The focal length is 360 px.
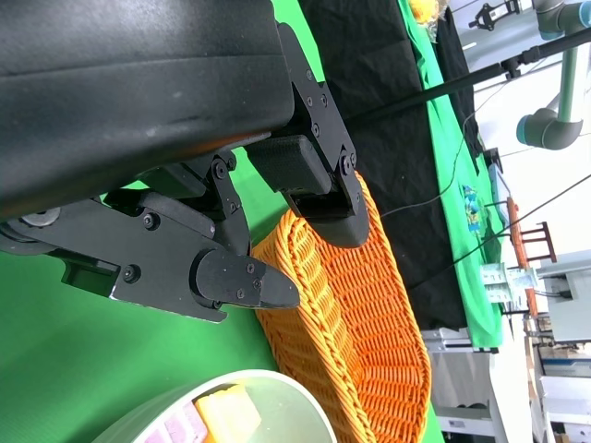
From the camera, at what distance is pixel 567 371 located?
188.33 inches

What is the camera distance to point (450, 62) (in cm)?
100.7

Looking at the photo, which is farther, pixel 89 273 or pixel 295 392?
pixel 295 392

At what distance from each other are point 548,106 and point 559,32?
0.27 meters

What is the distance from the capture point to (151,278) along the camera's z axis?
0.09m

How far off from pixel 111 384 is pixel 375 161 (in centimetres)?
74.9

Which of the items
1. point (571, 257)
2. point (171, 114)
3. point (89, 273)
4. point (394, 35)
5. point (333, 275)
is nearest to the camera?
point (171, 114)

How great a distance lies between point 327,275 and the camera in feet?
1.44

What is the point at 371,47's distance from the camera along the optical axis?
2.524 ft

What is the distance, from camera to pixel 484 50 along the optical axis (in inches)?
52.91

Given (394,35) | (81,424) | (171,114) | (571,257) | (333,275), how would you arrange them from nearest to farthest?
(171,114), (81,424), (333,275), (394,35), (571,257)

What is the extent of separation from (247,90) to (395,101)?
77.2cm

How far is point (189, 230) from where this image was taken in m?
0.10

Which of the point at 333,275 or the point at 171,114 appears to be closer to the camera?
the point at 171,114

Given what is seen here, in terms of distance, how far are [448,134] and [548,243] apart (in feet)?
1.65

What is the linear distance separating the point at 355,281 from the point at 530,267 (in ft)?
2.20

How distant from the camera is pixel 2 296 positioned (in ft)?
0.64

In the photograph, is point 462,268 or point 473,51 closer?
point 462,268

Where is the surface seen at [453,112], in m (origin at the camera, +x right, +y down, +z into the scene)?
(0.403, -0.293, 0.956)

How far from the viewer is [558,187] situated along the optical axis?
169.0 centimetres

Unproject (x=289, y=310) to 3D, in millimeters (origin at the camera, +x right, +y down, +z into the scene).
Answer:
(-10, 71, 293)

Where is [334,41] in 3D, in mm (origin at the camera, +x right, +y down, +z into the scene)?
(73, -400, 795)

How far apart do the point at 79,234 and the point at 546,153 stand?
1.99 m
